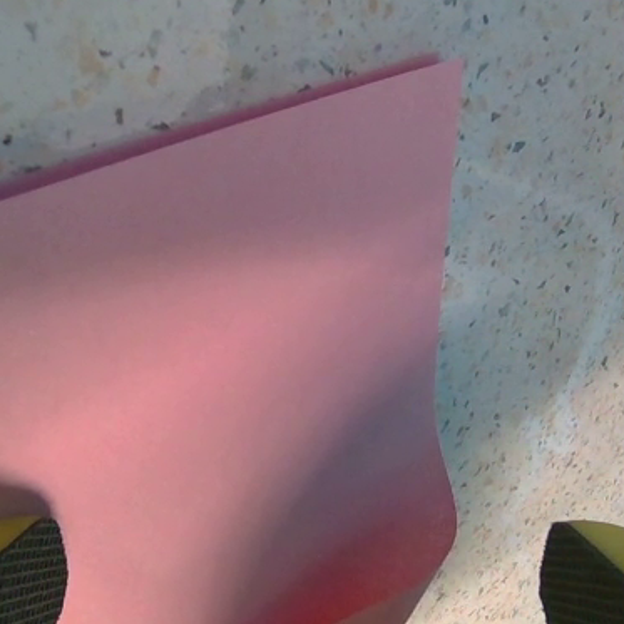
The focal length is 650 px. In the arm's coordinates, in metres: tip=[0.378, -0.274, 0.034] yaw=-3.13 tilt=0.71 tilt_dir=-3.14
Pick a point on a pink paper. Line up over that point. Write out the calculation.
Pink paper: at (166, 350)
Going straight down, the gripper lands at: (211, 466)
Gap right in the image ~ -0.006 m
Gap up in the image ~ 0.025 m
Image right, in the arm's axes = (cos(yaw), sin(yaw)) = (cos(-3.13), sin(-3.13)) = (-1.000, -0.012)
Image up, in the arm's axes = (-sin(yaw), cos(yaw)) = (0.012, -1.000)
Move = gap right * image right + gap up * image up = -0.006 * (-1.000, -0.012) + 0.025 * (0.012, -1.000) = (0.006, -0.025) m
New position = tip + move = (0.378, -0.274) + (0.006, -0.025) = (0.384, -0.299) m
Distance to move = sqrt(0.006**2 + (-0.025)**2) = 0.026 m
Already lined up (within 0.02 m)? 0.026 >= 0.02, so no
